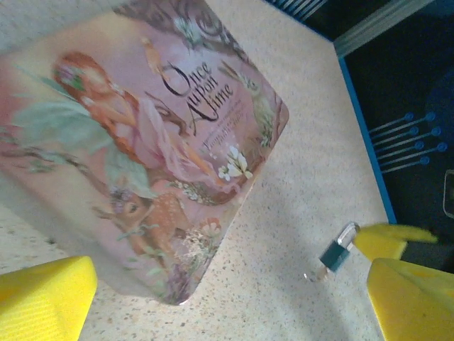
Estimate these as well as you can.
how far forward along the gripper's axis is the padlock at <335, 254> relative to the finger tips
approx. 12.5 centimetres
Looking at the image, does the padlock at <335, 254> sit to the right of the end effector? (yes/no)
yes
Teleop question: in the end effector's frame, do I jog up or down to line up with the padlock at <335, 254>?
down
